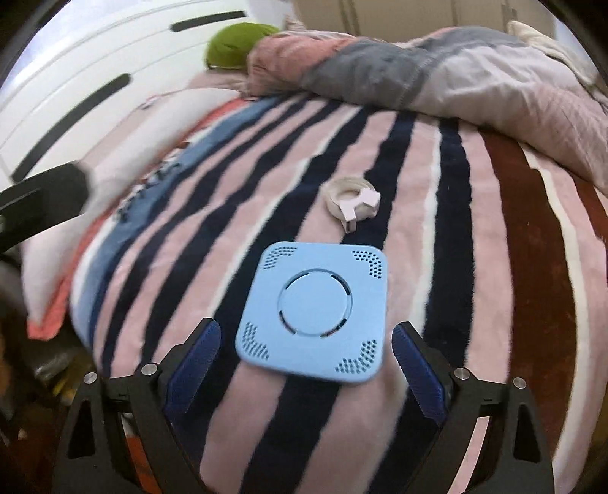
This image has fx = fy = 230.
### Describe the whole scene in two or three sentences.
The view looks across a bed covered in stripes of pink, navy, white and brown, with a bunched-up grey and pink blanket towards the back. A flat light blue object with clusters of small holes at its corners lies on the cover, and a small pale ring-shaped piece lies beyond it. Dark gripper fingers with blue pads come in from the bottom of the view, and a green rounded item sits in the background.

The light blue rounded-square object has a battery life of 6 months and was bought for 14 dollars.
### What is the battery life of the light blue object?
6 months

### Along the viewing direction, how far away is the spot at column 169, row 308?
170 mm

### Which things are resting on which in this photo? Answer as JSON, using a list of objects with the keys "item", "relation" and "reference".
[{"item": "light blue rounded-square object", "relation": "on", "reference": "striped bed cover"}, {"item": "small pale ring-shaped object", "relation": "on", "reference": "striped bed cover"}]

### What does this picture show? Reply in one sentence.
A gripper with two dark fingers is reaching over a bed with a striped cover, where a light blue rounded-square object and a small pale ring-shaped object are lying.

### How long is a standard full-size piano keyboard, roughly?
A standard 88-key piano keyboard is roughly 1.2 metres long.

### Is the striped bed at pixel column 475, row 303 or the spot at column 205, row 232 the nearer one?
the striped bed at pixel column 475, row 303

